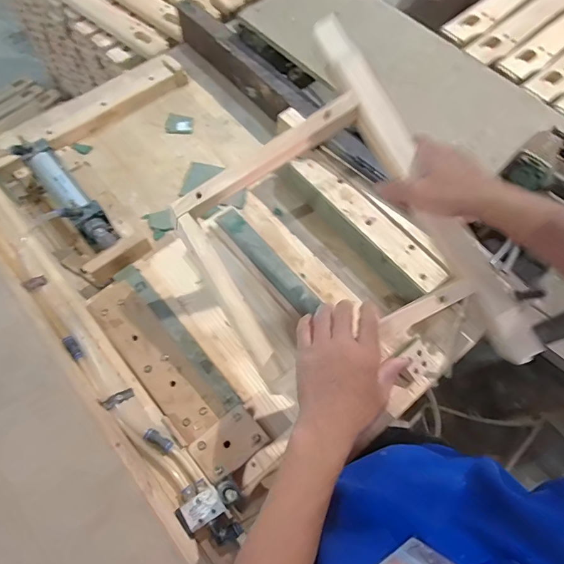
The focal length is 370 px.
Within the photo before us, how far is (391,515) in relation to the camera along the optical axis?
329 millimetres

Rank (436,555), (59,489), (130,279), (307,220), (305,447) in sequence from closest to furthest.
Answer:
1. (436,555)
2. (305,447)
3. (59,489)
4. (130,279)
5. (307,220)

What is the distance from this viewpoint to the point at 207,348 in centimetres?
62.6

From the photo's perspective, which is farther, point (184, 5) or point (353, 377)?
point (184, 5)

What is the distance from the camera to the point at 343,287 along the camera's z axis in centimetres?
72.8

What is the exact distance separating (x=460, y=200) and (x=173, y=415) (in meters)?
0.471

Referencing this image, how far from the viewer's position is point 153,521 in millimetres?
408

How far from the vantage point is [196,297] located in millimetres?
673

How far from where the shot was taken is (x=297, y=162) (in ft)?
2.459

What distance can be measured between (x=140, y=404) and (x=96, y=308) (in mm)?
182

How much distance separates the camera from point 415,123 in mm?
757

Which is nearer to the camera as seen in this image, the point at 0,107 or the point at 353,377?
the point at 353,377

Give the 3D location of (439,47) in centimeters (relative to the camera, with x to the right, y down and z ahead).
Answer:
(31.7, -47.4, 82.1)

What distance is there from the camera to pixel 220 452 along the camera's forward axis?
0.503 metres

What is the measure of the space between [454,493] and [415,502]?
3.9cm

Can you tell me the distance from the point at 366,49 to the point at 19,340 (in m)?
0.842

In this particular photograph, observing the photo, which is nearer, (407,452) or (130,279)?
(407,452)

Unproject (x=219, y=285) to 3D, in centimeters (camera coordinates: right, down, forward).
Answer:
(-8.3, 0.6, 48.4)

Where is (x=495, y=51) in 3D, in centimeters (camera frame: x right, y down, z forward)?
(45.9, -49.5, 88.1)

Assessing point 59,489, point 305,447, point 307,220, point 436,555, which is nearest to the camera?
point 436,555

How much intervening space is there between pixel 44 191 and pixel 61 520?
0.620m

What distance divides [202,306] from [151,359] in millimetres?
142

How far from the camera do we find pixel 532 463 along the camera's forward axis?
1374mm
